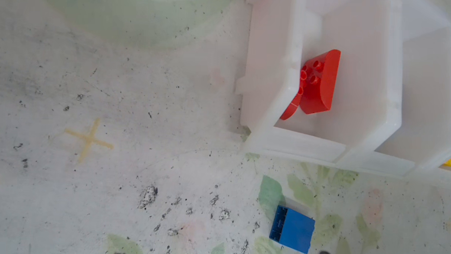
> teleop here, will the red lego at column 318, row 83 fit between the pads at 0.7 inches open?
no
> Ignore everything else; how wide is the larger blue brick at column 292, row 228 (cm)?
4.0 centimeters
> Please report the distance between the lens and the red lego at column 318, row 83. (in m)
0.244 meters
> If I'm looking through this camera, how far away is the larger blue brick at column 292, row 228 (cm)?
23.3 centimeters
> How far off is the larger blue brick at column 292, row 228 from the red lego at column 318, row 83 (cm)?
13.3 centimeters
